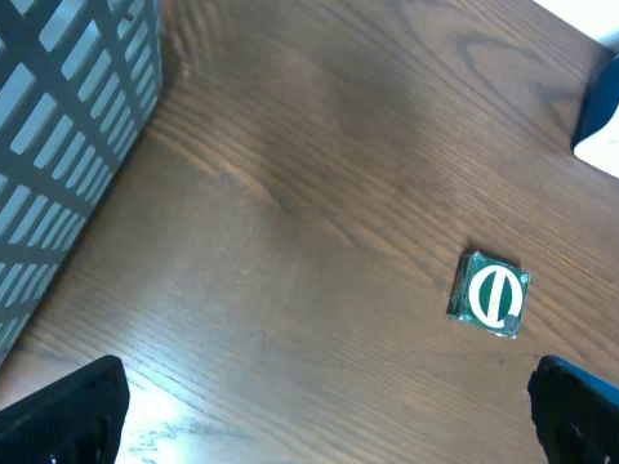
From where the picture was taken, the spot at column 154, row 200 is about 36.0 cm away.
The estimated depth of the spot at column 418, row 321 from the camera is 38.5 cm.
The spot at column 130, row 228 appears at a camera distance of 35.3 cm.
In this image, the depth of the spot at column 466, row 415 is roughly 38.0 cm.
